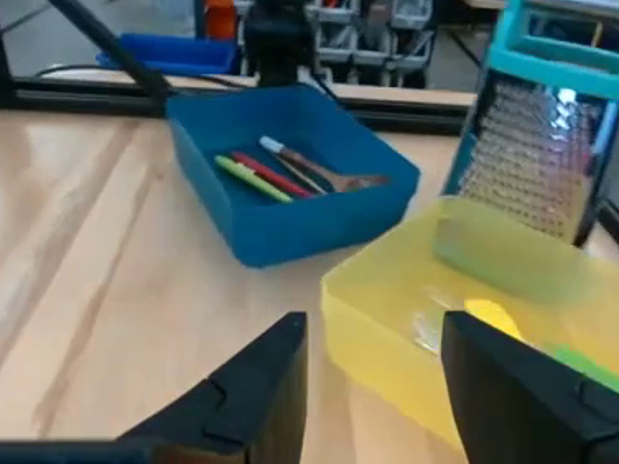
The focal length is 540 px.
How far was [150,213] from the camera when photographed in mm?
538

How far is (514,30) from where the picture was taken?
16.43 inches

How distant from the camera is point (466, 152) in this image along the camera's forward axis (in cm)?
46.0

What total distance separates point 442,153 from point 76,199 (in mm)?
448

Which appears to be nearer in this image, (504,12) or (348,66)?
(504,12)

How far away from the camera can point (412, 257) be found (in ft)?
1.53

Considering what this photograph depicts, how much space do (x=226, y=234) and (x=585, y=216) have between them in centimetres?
30.7

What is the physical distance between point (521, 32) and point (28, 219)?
469 millimetres

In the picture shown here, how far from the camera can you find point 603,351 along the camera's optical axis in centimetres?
39.4

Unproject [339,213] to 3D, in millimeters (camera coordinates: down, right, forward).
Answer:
(-17, 27, 476)

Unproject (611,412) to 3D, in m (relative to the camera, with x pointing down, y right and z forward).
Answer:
(0.022, 0.037, 0.063)

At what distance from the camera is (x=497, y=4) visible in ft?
6.62

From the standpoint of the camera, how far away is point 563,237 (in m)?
0.44

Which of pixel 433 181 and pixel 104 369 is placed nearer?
pixel 104 369

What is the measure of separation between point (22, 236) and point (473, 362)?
49.8 centimetres

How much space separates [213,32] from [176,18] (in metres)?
0.20

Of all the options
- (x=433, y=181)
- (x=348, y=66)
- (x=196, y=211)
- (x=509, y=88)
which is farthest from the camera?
(x=348, y=66)

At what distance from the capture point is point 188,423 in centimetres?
6.1

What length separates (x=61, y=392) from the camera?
0.36m

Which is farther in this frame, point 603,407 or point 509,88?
point 509,88

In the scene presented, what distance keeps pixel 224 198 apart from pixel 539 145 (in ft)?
0.85

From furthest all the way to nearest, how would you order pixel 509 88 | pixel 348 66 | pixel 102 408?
pixel 348 66
pixel 509 88
pixel 102 408

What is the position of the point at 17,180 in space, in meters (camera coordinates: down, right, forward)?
(-0.055, -0.309, 0.568)
